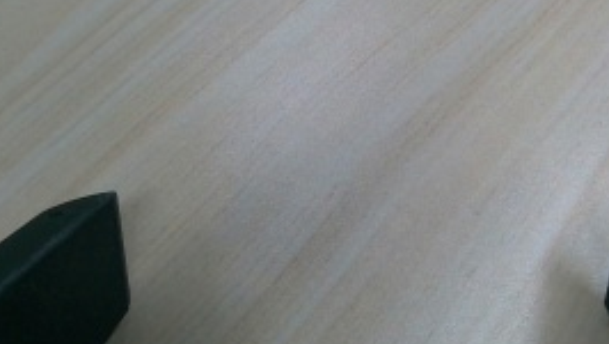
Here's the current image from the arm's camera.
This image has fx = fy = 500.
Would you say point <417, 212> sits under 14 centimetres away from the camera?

yes

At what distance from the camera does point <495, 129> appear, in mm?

113 millimetres

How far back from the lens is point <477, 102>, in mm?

117 millimetres

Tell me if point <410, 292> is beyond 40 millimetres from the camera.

yes

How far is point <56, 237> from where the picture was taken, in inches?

2.7 inches

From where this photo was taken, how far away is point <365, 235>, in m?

0.103 metres

